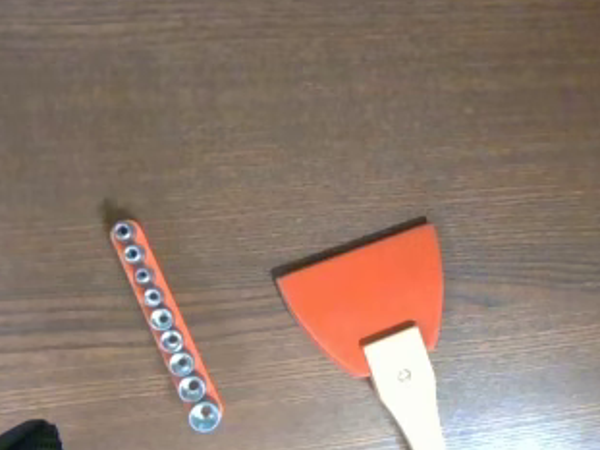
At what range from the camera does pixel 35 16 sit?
1.188ft

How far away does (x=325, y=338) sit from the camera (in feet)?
1.183

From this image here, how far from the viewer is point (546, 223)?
38.5cm

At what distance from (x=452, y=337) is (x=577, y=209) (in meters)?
0.117

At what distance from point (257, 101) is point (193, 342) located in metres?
0.143

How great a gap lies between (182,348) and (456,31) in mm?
253

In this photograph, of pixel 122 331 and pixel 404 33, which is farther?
pixel 404 33

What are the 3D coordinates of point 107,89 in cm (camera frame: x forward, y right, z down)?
(36.3, -10.8, -7.6)

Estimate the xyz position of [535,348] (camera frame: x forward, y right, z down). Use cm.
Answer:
(37.9, 14.7, 7.7)

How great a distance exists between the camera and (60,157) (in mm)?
358

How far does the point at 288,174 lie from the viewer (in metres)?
0.370

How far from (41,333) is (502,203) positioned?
277 mm

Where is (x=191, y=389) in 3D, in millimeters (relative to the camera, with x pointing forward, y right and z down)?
(355, -59, 91)

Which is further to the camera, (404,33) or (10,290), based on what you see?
(404,33)

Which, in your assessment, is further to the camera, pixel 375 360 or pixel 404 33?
pixel 404 33

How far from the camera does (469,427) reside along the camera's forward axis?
371 mm

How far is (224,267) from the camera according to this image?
14.29 inches

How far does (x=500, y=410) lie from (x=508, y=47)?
0.749 ft

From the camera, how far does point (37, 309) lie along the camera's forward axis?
0.352 metres

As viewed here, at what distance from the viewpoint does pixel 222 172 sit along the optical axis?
366 millimetres

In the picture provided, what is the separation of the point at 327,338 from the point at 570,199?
0.589ft
